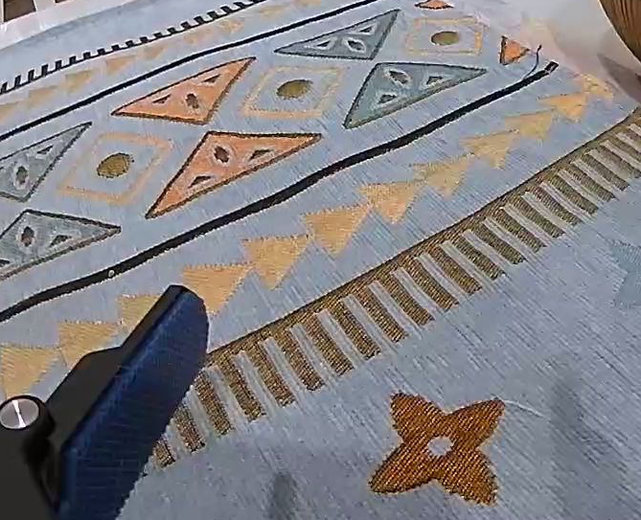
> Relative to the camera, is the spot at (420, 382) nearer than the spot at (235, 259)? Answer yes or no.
Yes
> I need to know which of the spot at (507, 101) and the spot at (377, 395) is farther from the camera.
The spot at (507, 101)
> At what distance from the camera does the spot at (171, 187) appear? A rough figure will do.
26 cm
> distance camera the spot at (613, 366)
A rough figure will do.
17 cm
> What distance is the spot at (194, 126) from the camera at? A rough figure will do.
29 cm
